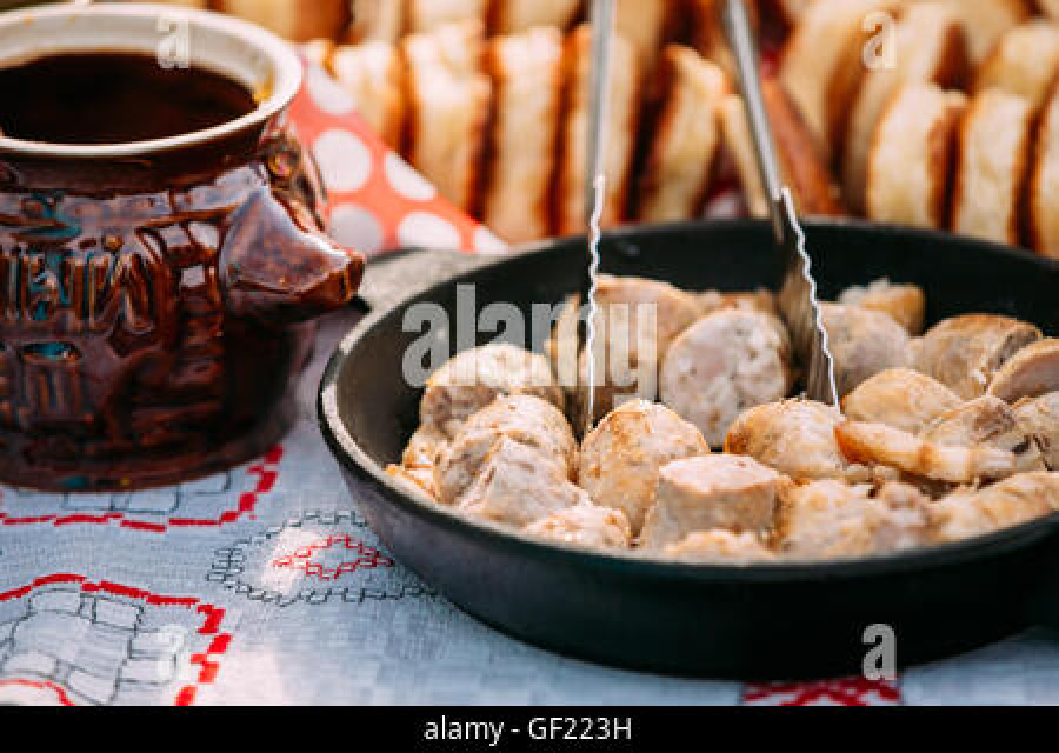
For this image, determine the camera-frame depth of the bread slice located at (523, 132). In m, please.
0.842 m from the camera.
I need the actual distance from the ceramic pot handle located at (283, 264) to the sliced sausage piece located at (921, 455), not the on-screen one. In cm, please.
Around 21.7 cm.
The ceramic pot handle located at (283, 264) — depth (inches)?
Depth: 25.8 in.
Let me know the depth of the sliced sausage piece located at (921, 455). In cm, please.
59.8 cm or so.
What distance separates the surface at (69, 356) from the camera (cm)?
Looks like 65.6 cm.
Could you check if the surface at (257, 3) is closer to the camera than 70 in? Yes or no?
Yes
